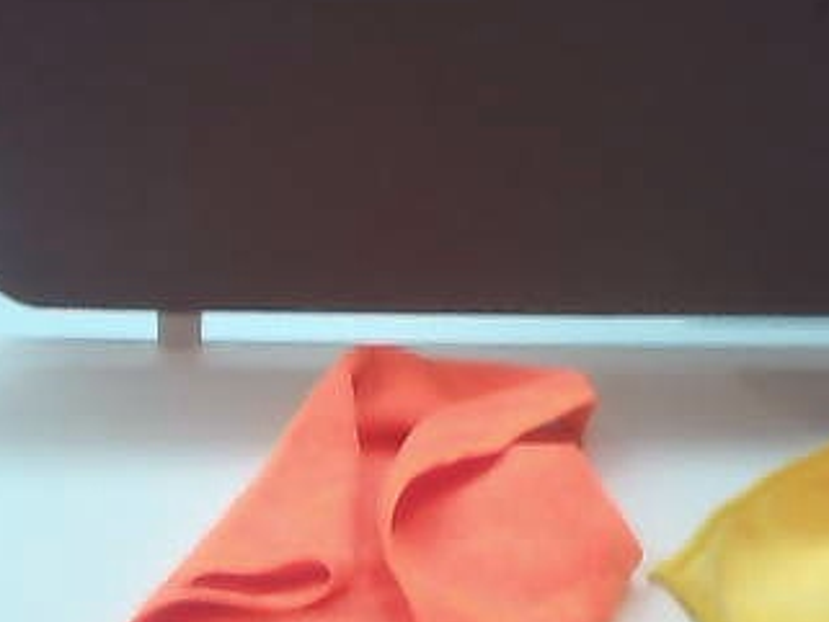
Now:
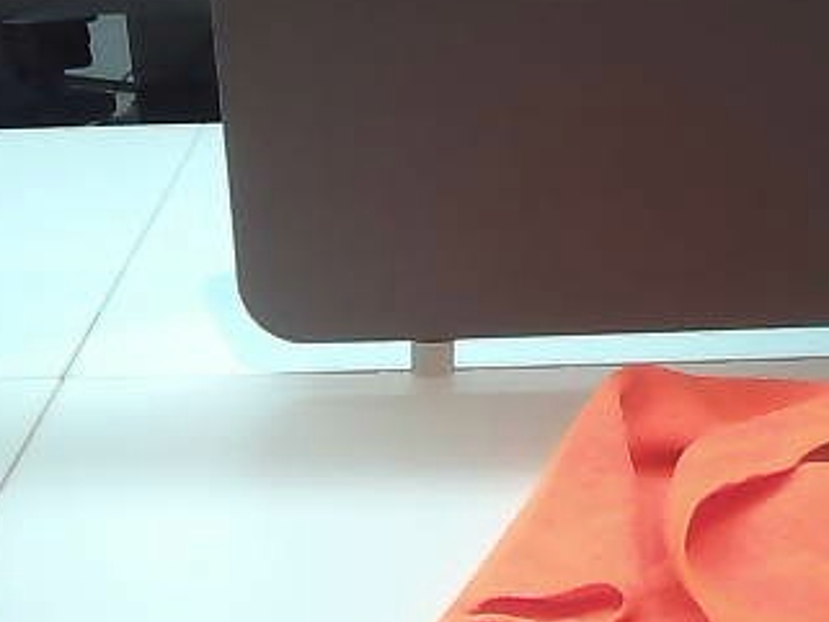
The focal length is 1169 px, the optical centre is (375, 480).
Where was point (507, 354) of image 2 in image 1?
[256, 329]
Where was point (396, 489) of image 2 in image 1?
[126, 462]
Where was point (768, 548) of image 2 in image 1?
[473, 526]
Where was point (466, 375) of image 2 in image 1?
[214, 348]
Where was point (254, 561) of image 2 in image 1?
out of view
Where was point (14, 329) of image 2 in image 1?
out of view
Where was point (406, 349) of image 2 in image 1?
[152, 319]
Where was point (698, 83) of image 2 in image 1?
[438, 72]
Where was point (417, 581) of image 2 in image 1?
[135, 556]
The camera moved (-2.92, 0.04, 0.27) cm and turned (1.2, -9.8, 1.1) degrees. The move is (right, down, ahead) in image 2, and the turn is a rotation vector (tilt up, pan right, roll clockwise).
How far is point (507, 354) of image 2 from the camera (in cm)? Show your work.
In image 1: (256, 329)
Lens distortion: small
Corrected for the turn = (256, 329) rotated by (-1.2, 9.8, -1.1) degrees = (454, 355)
Parallax in x = 454 - 507 = -53 px
Pixels from centre = 454 - 375 = 79 px
Depth = (focal length * move right - pixels from centre * move ahead) / parallax = (1169 * (-2.92) - 79 * 0.27) / (-53) = (-3413.48 - 21.33) / (-53) = -3434.81 / (-53) = 64.8 cm
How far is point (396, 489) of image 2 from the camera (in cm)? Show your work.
In image 1: (126, 462)
Lens distortion: small
Corrected for the turn = (126, 462) rotated by (-1.2, 9.8, -1.1) degrees = (330, 489)
Parallax in x = 330 - 396 = -66 px
Pixels from centre = 330 - 375 = -45 px
Depth = (focal length * move right - pixels from centre * move ahead) / parallax = (1169 * (-2.92) - (-45) * 0.27) / (-66) = (-3413.48 - (-12.15)) / (-66) = -3401.33 / (-66) = 51.5 cm
